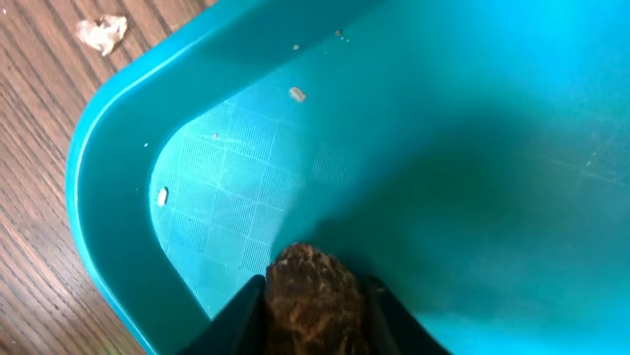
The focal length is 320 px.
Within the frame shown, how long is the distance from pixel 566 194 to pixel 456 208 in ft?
0.09

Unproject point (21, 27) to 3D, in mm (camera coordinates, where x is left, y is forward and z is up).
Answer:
(90, 97, 46)

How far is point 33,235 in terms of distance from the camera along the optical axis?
0.12 meters

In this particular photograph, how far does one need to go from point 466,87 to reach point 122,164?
98mm

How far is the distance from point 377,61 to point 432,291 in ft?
0.23

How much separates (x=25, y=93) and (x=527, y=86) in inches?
5.85

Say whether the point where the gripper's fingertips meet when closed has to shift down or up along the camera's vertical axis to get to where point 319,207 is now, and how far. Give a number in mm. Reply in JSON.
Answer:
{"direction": "up", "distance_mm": 25}

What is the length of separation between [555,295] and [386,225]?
0.173 feet

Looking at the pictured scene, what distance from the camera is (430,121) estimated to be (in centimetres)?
8.3

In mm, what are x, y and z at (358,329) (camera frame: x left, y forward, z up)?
(-10, 79, -37)

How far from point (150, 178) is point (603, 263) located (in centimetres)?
13.5

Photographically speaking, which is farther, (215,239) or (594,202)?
(215,239)

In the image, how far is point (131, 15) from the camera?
9.0 cm

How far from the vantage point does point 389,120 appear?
8.5 cm

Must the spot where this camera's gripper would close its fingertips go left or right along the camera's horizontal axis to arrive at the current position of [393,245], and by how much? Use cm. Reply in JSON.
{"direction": "right", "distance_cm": 2.4}

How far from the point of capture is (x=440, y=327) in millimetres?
102

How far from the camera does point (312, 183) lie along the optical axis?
94 mm

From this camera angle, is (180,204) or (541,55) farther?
(180,204)

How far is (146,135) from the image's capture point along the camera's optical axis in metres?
0.09

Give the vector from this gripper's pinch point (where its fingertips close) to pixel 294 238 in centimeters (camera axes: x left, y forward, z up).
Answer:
(0.6, 0.6, 1.5)

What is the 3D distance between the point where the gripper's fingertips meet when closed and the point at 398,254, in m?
0.03

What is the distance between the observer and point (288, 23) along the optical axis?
0.08 meters

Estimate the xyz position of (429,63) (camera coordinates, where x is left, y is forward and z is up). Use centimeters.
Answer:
(-2.8, 7.9, 2.8)

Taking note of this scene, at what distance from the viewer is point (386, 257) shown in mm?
97
